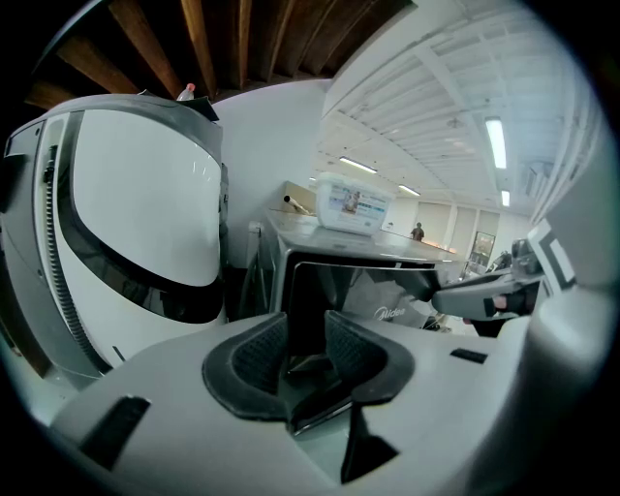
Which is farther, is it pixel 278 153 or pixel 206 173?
pixel 278 153

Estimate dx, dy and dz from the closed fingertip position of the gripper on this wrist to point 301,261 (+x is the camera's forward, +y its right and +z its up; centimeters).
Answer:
(0.2, -1.3, 4.1)

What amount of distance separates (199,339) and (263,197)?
151.9cm

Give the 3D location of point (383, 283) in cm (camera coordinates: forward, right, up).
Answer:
(13.0, 7.2, -3.8)

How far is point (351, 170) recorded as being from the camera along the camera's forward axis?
4.288 m

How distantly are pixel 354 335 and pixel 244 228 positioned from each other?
1530mm

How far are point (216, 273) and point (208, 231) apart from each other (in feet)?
0.424

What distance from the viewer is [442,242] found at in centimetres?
434.5

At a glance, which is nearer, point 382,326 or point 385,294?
point 382,326

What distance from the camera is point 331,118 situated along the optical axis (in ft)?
7.072

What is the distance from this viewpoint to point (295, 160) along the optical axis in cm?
144.7

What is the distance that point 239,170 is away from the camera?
122.8 cm

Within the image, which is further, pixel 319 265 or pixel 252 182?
pixel 252 182

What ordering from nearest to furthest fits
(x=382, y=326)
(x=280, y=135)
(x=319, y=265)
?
(x=382, y=326) < (x=319, y=265) < (x=280, y=135)

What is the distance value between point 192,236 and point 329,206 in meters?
0.266

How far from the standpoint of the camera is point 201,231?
0.257 m

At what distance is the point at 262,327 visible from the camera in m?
0.082

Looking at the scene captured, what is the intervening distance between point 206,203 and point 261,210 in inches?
48.93

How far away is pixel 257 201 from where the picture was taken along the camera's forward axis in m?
1.405

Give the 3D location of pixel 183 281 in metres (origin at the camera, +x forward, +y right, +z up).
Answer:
(0.225, -0.240, -0.071)

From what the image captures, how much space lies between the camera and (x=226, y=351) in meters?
0.056

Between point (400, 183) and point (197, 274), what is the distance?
5.885 meters

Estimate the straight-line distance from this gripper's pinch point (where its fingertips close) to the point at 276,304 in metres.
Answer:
0.038

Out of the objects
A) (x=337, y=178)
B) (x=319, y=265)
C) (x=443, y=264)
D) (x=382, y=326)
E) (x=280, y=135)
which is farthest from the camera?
(x=280, y=135)

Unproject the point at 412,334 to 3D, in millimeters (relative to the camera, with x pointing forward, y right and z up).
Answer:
(62, 57, -50)

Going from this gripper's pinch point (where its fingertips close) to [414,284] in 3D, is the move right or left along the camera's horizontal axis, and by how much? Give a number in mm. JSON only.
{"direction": "right", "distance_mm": 111}

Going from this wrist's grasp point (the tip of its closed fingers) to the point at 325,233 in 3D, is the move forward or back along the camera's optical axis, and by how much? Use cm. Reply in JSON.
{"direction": "forward", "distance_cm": 9.2}
